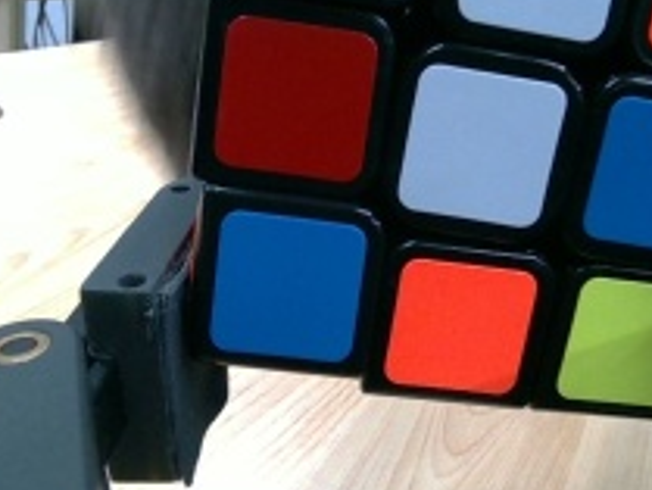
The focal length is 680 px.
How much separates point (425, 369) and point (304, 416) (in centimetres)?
21.4

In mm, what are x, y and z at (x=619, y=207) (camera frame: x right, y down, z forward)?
(34, -4, 75)

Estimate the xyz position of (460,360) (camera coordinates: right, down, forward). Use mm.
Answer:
(16, 14, 82)

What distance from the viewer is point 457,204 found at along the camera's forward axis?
0.249 feet

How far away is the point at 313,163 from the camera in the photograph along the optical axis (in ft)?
0.248

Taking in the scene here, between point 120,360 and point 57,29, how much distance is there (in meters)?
2.113

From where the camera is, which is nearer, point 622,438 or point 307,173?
point 307,173

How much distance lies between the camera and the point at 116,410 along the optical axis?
0.254 feet

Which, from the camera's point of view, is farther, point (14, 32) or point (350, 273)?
point (14, 32)

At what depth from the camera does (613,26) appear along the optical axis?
69mm

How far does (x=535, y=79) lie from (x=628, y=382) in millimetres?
40

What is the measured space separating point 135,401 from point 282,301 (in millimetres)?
20

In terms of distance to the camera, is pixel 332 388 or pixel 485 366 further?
pixel 332 388

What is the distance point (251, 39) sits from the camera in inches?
2.78

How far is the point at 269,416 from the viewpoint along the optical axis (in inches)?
11.23

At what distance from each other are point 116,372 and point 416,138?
4.2 centimetres

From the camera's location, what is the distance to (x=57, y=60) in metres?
0.583

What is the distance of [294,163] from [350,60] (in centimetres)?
1.3

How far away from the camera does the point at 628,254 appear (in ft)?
0.254

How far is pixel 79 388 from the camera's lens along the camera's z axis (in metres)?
0.067

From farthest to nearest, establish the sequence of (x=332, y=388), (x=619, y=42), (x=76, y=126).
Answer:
1. (x=76, y=126)
2. (x=332, y=388)
3. (x=619, y=42)

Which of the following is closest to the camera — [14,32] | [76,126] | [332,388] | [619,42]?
[619,42]

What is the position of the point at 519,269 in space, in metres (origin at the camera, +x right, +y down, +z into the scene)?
(0.023, 0.003, 0.078)
